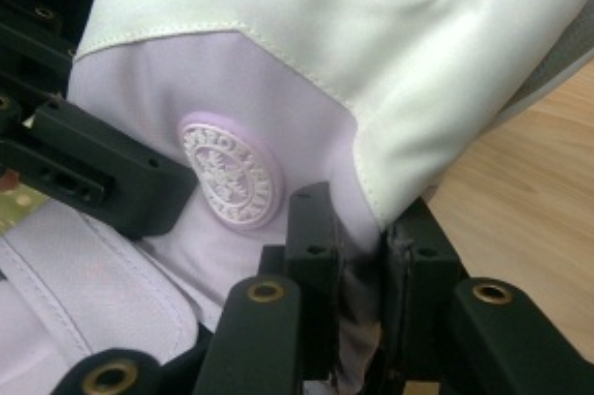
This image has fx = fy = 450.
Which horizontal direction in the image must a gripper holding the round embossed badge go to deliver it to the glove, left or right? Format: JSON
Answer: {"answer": "right"}
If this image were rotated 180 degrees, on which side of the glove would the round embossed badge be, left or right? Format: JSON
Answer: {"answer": "right"}
